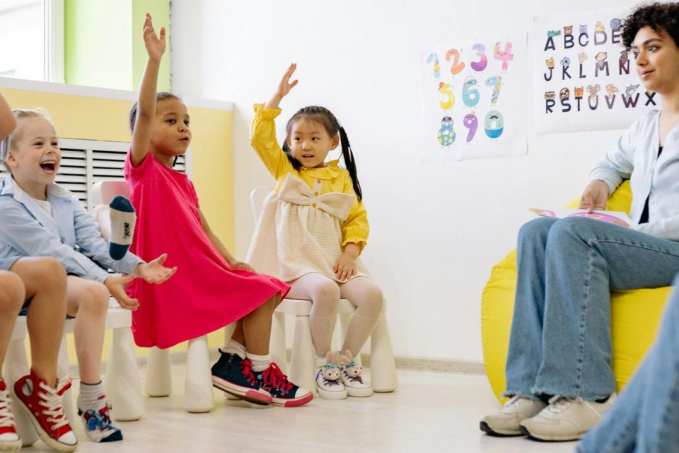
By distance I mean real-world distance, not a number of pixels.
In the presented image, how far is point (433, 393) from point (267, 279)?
0.64m

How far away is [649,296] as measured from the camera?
7.17 ft

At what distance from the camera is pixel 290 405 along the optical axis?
270 centimetres

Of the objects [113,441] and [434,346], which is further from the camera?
[434,346]

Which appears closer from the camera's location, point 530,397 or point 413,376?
point 530,397

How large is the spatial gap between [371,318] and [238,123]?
132 centimetres

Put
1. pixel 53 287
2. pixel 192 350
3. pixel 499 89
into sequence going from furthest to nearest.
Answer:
pixel 499 89 > pixel 192 350 > pixel 53 287

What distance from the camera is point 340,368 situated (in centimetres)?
293

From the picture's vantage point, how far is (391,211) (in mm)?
3486

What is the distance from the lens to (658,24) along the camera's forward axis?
2.52 metres

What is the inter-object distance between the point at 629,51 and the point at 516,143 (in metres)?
0.50

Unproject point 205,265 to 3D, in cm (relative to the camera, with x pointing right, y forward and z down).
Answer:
(-39, 269, 11)

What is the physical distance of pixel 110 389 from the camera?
8.22 feet

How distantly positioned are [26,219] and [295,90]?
1.64 m

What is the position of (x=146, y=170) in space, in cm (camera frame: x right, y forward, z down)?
(-56, 269, -16)

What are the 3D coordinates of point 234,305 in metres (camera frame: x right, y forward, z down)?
(-0.30, 2.66, 0.22)

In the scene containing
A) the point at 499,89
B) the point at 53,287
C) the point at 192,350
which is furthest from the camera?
the point at 499,89

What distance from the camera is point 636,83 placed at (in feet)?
9.65

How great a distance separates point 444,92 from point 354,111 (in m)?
0.39

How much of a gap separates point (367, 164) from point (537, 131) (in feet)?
2.28

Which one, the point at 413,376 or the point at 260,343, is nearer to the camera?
the point at 260,343

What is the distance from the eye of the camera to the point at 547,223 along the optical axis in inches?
91.8

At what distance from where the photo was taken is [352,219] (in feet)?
10.3
